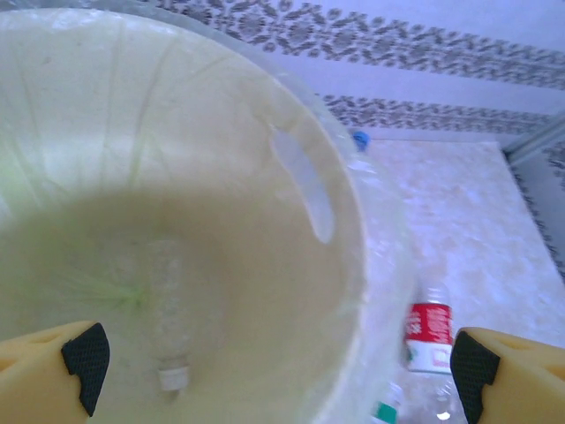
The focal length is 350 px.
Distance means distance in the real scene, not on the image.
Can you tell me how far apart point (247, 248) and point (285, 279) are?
0.240ft

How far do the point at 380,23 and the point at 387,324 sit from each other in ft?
1.234

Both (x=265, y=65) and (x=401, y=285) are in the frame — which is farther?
(x=265, y=65)

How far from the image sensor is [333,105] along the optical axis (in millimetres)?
542

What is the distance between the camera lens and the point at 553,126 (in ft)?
2.380

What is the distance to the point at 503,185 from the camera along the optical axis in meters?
0.732

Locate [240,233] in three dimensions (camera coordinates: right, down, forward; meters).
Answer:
(-0.037, 0.019, 0.358)

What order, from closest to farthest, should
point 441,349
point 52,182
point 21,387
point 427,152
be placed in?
1. point 21,387
2. point 52,182
3. point 441,349
4. point 427,152

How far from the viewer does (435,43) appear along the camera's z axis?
1.509 ft

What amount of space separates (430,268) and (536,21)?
0.380m

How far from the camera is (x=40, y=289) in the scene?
37.3 cm

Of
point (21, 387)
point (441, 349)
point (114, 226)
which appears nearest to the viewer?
point (21, 387)

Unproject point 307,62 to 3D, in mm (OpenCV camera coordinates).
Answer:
(40, -197, 448)

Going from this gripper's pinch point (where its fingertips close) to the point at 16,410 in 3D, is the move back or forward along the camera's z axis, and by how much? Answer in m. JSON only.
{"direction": "back", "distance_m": 0.030}

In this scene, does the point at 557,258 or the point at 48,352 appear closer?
the point at 48,352

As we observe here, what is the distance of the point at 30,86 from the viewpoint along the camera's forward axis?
0.211m

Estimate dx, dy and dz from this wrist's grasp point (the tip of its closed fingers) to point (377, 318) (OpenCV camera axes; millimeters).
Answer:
(51, 19, 84)

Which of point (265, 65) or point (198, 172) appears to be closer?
point (265, 65)

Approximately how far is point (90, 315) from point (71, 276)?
50mm

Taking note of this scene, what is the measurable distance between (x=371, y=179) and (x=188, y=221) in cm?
25.4

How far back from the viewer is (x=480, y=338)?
0.270 feet

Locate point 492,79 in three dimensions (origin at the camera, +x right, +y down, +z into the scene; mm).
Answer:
(350, -219, 558)

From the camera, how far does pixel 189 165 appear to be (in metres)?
0.322

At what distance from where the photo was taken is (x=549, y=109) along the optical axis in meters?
0.684

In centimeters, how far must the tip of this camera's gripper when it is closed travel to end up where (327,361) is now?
9.3

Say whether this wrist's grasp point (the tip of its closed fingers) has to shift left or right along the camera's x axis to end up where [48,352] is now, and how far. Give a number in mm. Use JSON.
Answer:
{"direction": "left", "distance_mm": 49}

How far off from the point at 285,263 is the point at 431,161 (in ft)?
1.678
